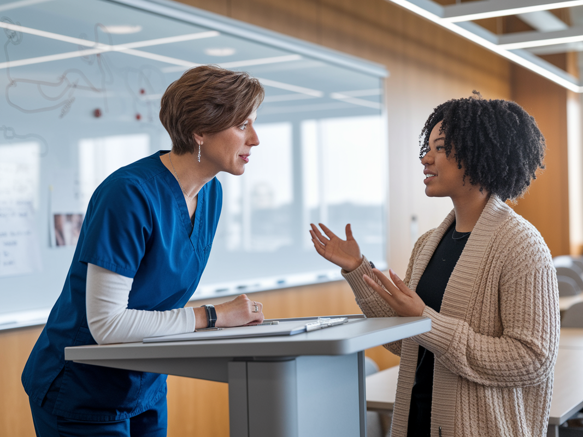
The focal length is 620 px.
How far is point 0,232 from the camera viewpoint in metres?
2.44

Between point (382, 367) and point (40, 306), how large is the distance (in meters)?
3.45

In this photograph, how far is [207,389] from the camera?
138 inches

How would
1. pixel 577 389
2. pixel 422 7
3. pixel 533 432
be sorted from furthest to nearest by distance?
pixel 422 7 → pixel 577 389 → pixel 533 432

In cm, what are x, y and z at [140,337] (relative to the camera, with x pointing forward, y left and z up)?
(118, 29, -23)

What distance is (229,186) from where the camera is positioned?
3.64 m

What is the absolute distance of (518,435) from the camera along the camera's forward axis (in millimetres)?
1438

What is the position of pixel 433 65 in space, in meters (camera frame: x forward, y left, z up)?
(6.19, -1.42, 1.54)

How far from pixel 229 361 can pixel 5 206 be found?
1787 millimetres

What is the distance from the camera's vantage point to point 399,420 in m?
1.62

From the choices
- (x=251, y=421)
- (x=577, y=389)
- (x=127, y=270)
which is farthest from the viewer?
(x=577, y=389)

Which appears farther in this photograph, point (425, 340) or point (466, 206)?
point (466, 206)

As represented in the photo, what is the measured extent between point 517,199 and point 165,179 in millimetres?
988

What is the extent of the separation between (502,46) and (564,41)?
1.57ft

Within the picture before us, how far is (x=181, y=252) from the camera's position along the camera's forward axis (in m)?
1.40

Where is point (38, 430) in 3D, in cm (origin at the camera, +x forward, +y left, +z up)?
(139, 57, -48)

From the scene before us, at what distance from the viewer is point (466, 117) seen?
5.28ft

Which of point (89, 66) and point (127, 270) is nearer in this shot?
point (127, 270)

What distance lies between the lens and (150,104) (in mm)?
3156

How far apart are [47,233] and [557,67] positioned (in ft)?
25.3

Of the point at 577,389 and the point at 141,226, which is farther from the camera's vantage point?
the point at 577,389

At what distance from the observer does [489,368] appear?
4.60 ft

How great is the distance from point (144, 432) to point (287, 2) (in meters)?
3.38
